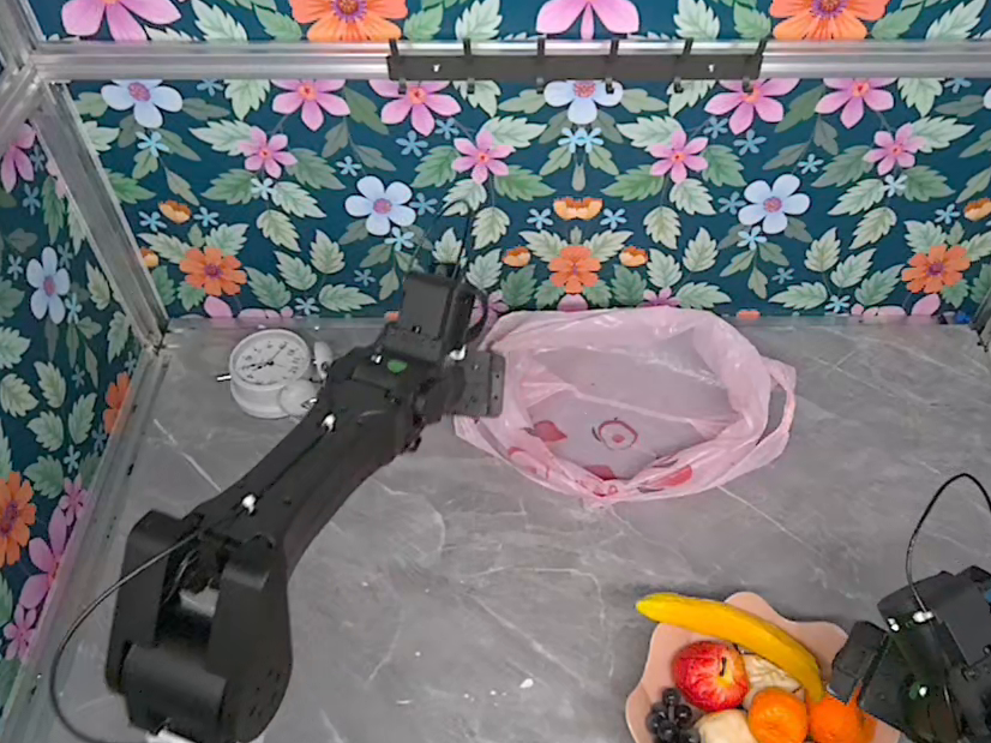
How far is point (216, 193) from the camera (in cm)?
109.9
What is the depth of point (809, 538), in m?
1.02
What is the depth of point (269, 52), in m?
0.95
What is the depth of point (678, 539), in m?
1.01
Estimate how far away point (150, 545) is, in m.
0.51
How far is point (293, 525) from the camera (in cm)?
55.4
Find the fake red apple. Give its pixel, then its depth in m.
(714, 673), 0.841 m
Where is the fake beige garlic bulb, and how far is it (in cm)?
(728, 727), 81.7 cm
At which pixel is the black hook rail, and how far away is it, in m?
(466, 66), 0.937 m
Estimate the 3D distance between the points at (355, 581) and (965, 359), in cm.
85.9
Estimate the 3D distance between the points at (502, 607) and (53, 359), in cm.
60.8
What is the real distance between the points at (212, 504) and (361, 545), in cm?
48.7
